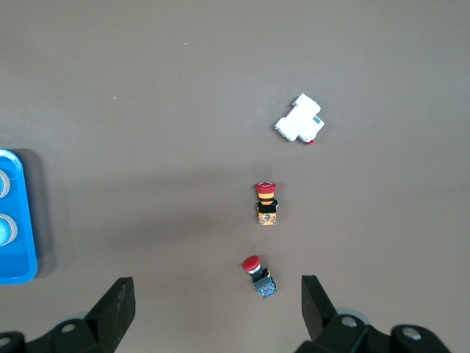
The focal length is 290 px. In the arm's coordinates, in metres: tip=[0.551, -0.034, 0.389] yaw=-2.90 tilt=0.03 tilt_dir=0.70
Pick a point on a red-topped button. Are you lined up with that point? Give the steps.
Red-topped button: at (252, 262)
Spot straight below the gripper: (234, 182)
Gap right in the picture ≈ 0.033 m
Gap up in the picture ≈ -0.156 m
Picture right, in the arm's axes = (cos(yaw), sin(yaw)) = (cos(-2.90), sin(-2.90)) = (-0.971, -0.239)
Picture up, in the arm's axes = (-sin(yaw), cos(yaw)) = (0.239, -0.971)
Move = gap right × picture right + gap up × picture up = 0.033 × (-0.971, -0.239) + (-0.156) × (0.239, -0.971) = (-0.069, 0.144) m
Goal = tip + move = (0.551, -0.034) + (-0.069, 0.144) = (0.482, 0.110) m
Distance to move = √((-0.069)² + 0.144²) = 0.160 m
Lined up (within 0.02 m)? 0.160 ≥ 0.02, so no
